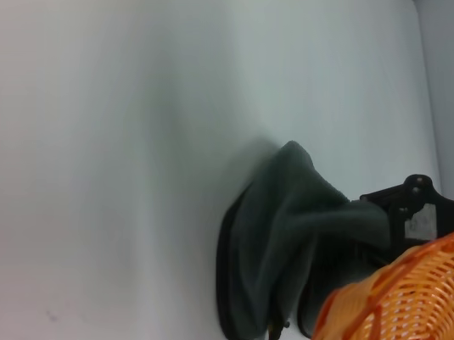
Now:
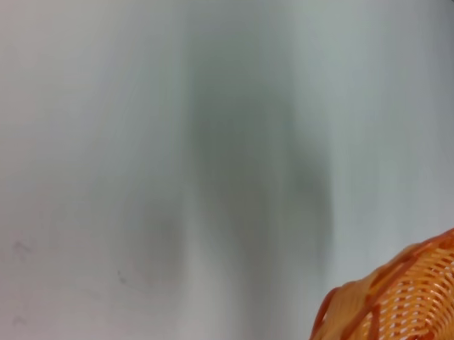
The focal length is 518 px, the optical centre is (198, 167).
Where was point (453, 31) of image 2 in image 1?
[408, 25]
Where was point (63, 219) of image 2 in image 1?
out of view
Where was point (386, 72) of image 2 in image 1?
[336, 74]
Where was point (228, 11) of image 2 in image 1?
[157, 31]
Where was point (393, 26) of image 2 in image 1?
[341, 27]
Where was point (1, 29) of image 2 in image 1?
out of view
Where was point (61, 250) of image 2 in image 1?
out of view
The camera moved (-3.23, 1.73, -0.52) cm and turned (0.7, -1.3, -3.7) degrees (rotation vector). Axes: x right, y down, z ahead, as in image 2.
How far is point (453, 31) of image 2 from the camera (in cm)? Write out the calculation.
Same point in image 1: (408, 25)
Lens distortion: small
Without the rotation = (408, 25) rotated by (-0.7, 1.3, 3.7) degrees = (430, 45)
Disparity in x = 430 - 453 = -23 px
Pixels from centre = 430 - 198 = 232 px
Depth = (focal length * move right - pixels from centre * move ahead) / disparity = (518 * (-3.23) - 232 * (-0.52)) / (-23) = (-1673.14 - (-120.64)) / (-23) = -1552.5 / (-23) = 67.5 cm
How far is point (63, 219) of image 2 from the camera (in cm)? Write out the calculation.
Same point in image 1: out of view, so can't triangulate
Depth by eye: about 25.6 cm
